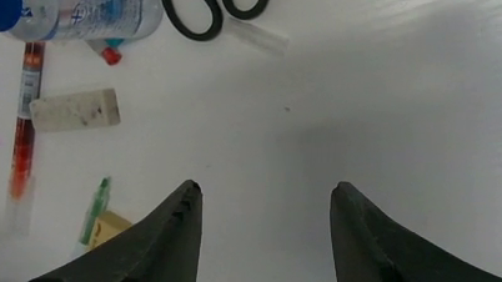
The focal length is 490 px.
how far forward along the tool axis is the blue-capped glue bottle at (16, 0) relative to the finger tips
About 6.7 centimeters, forward only.
